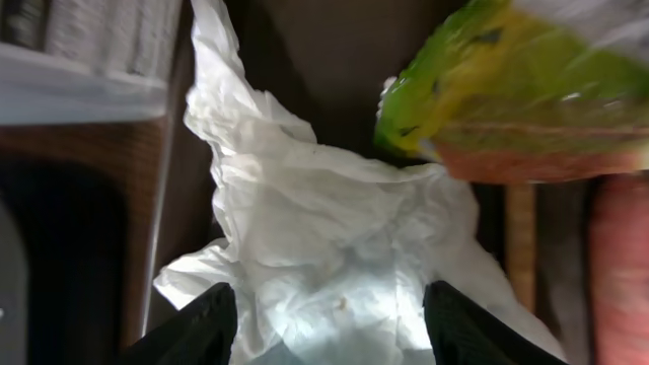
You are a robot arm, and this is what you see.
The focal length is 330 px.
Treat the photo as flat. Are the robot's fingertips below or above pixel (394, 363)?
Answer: above
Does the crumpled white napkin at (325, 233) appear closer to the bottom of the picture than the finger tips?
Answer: no
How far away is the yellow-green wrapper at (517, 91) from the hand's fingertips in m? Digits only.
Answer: 0.072
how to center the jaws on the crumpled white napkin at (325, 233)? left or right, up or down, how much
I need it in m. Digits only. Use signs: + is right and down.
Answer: (+0.000, -0.018)
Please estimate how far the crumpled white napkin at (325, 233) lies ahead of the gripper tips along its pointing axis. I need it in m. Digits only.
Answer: 0.007
